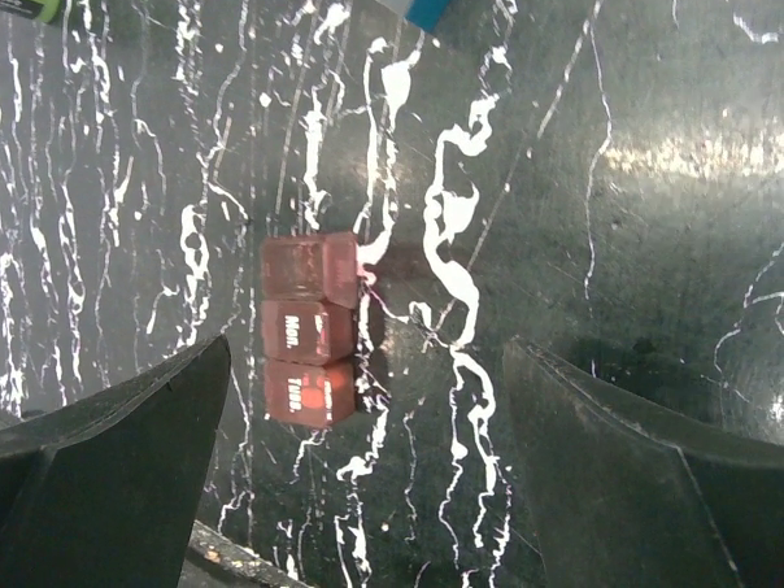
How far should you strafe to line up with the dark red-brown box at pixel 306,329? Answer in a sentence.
For the fingers to line up with the dark red-brown box at pixel 306,329, the hand should shift 2.6 centimeters left.
